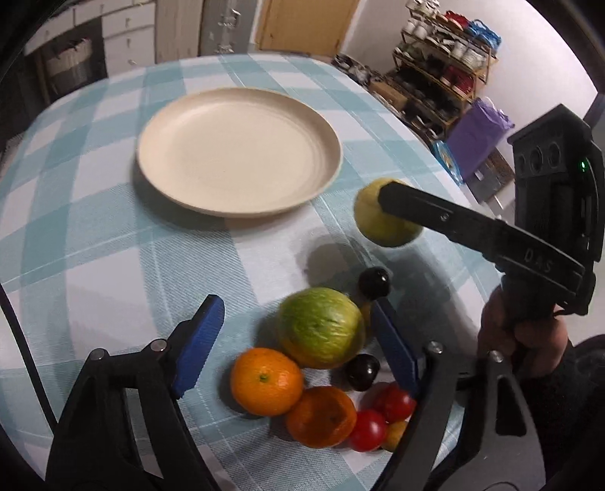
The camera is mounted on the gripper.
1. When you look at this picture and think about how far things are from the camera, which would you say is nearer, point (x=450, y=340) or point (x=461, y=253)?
point (x=450, y=340)
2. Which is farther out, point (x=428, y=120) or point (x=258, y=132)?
point (x=428, y=120)
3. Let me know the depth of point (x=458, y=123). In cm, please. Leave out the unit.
120.0
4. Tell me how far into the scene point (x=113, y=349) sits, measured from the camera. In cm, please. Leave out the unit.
11.9
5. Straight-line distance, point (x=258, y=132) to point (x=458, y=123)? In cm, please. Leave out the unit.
164.9
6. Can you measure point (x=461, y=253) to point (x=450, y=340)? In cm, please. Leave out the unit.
12.6
